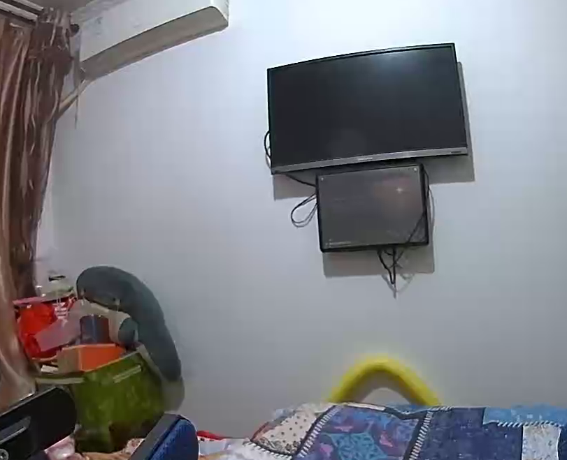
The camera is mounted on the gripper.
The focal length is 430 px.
**Question:** Compared with pixel (156,7), is pixel (517,51) farther from the camera? Answer in JSON.
**Answer:** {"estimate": false}

**Question:** Compared with pixel (293,77), is pixel (102,262) farther from the camera? Answer in JSON.
**Answer:** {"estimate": true}

**Question:** Compared with pixel (396,125), is pixel (257,22) farther from the camera? Answer in JSON.
**Answer:** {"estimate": true}

**Question:** Distance from camera to pixel (378,178): does it exceed 2 m? Answer in JSON.
**Answer:** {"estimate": false}

**Question:** Determine the distance from pixel (517,51) to pixel (257,22). [m] A rough figure will do. Answer in JSON.
**Answer:** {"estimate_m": 1.1}

